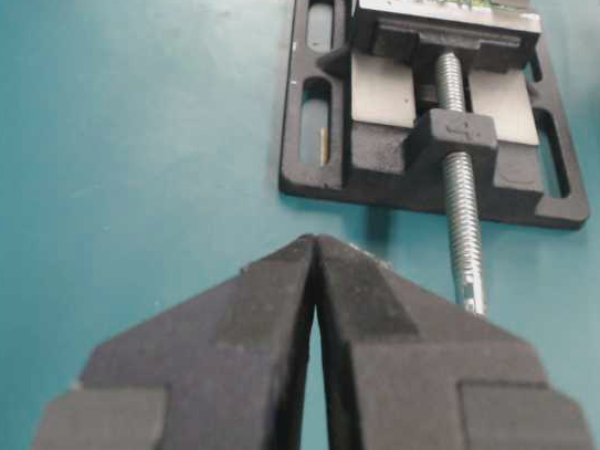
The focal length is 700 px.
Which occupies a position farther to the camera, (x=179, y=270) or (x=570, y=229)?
(x=570, y=229)

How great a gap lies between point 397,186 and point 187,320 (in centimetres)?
26.8

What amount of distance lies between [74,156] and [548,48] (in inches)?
12.54

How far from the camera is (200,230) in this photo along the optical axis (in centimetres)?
33.8

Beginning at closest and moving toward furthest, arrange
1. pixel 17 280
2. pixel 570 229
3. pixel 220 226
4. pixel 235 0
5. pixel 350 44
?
pixel 17 280
pixel 220 226
pixel 570 229
pixel 350 44
pixel 235 0

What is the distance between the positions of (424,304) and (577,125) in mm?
371

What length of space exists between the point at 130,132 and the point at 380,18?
0.147m

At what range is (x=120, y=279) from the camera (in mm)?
315

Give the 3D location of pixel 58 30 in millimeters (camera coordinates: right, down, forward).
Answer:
(-143, -115, 413)

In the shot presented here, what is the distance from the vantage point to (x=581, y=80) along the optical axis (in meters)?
0.460

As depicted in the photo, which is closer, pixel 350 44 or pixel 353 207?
pixel 353 207

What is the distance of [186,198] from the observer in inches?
13.75

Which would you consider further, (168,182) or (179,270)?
(168,182)

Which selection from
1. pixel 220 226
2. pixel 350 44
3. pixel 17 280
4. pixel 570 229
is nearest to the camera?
pixel 17 280

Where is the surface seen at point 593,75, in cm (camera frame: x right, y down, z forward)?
(19.4, -9.9, 46.5)

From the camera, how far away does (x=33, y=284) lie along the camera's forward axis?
0.307 meters

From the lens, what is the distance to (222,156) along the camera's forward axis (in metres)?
0.371

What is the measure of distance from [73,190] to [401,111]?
0.171m

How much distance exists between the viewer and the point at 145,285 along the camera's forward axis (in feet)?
1.033

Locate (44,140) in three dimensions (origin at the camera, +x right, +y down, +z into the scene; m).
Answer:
(-0.131, -0.043, 0.358)

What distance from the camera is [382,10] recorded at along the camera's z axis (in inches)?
14.79

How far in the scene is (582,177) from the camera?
1.317 ft
